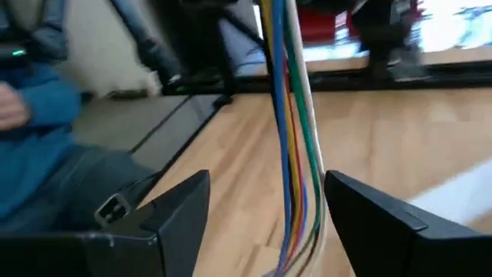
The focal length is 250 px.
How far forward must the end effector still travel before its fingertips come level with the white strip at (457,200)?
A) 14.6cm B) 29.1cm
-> A)
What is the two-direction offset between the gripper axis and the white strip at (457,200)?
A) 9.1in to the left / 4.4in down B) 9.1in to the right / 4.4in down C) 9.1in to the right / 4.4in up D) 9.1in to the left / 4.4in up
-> B)
